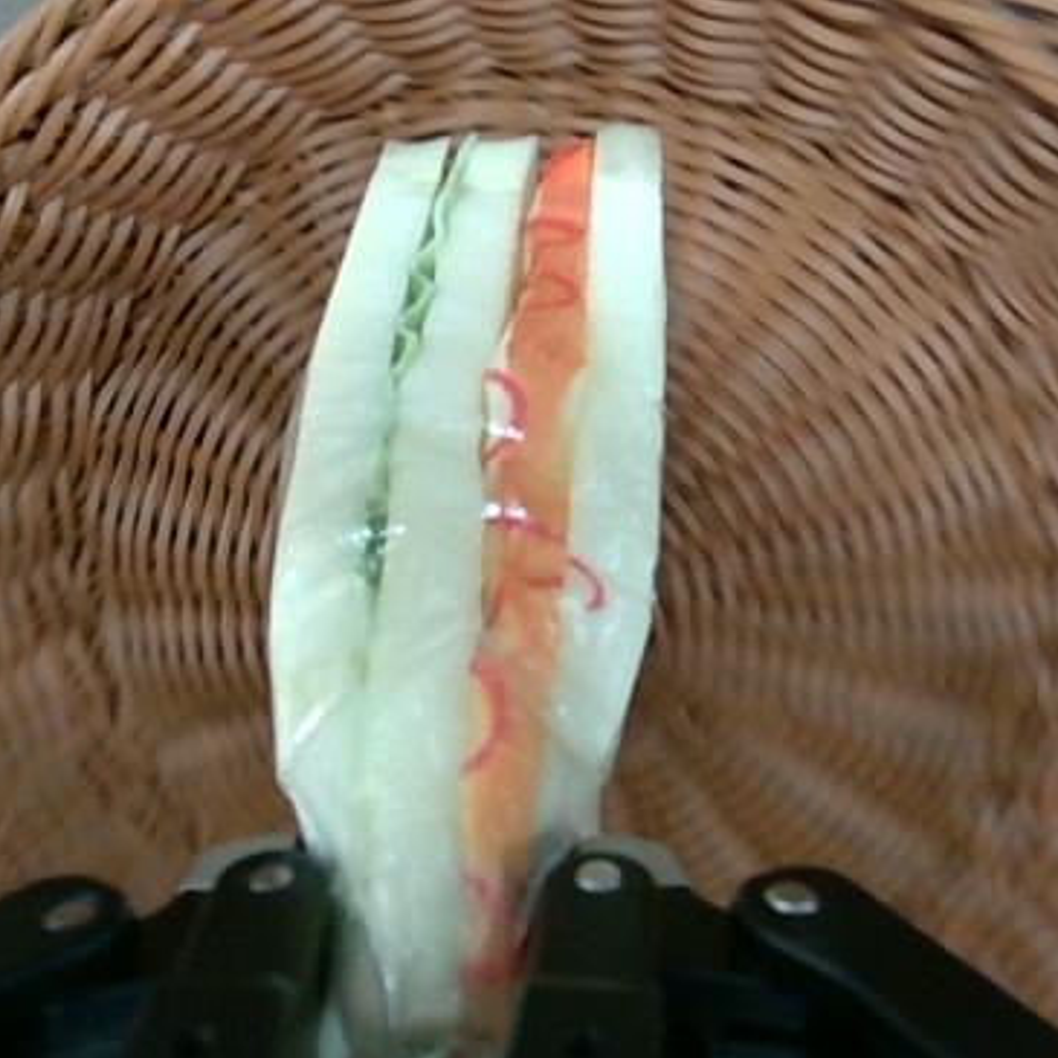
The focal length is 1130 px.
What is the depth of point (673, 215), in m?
0.233
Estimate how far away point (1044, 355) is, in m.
0.223
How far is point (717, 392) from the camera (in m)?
0.237
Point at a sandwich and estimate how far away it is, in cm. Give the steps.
Pixel: (473, 560)
Edges: (272, 600), (648, 629)
Span in pixels = √((648 - 272)² + (629 - 600)²) = 377 px
Actual span ≈ 4.8 cm
Depth = focal length × actual span / span in pixels = 1130 × 4.8 / 377 = 14.4 cm
